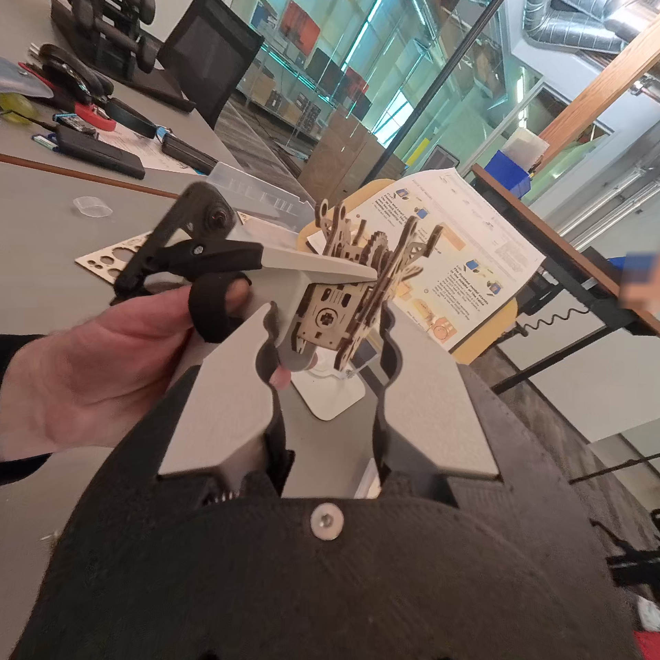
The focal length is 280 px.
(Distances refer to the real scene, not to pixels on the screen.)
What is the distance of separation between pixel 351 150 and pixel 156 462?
145.57 inches

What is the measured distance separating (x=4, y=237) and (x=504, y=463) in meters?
0.556

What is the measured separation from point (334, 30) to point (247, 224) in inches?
228.76

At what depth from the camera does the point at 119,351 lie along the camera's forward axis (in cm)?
14.8

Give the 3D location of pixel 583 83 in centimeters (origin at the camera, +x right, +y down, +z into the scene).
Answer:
(258.0, -250.6, 281.8)

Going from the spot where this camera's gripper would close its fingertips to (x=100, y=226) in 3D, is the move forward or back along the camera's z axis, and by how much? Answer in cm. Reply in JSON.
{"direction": "forward", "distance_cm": 29.8}

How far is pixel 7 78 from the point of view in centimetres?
46.8

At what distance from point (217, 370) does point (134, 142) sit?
2.786 ft

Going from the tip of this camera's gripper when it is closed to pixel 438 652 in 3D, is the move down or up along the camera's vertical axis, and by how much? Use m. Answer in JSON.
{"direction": "down", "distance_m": 0.058}

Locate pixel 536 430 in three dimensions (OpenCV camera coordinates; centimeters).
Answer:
(227.6, 110.7, 304.8)

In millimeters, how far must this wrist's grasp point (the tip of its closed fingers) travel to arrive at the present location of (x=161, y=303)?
94

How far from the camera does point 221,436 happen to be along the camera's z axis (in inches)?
2.68

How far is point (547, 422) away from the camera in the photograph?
3.439 meters

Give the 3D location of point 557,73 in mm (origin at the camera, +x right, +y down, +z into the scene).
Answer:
(2394, -2701, 2911)

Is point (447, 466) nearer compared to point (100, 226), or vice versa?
point (447, 466)

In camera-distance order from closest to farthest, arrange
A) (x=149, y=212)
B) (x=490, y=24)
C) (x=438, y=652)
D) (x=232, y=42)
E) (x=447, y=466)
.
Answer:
(x=438, y=652) < (x=447, y=466) < (x=149, y=212) < (x=232, y=42) < (x=490, y=24)

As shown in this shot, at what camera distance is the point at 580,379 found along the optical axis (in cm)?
368.5

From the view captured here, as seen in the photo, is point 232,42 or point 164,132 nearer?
point 164,132

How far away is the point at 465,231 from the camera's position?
490 mm

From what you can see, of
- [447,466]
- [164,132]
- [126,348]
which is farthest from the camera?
[164,132]

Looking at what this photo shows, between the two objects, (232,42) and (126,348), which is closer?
(126,348)

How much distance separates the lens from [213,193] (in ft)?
0.736

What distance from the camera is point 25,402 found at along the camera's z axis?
0.147m

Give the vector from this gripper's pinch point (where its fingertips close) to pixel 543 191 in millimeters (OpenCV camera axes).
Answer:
(2477, -1588, 3064)

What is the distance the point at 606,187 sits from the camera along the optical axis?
325.0 centimetres

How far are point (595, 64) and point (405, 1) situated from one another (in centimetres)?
319.8

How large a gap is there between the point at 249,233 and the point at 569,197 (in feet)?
12.979
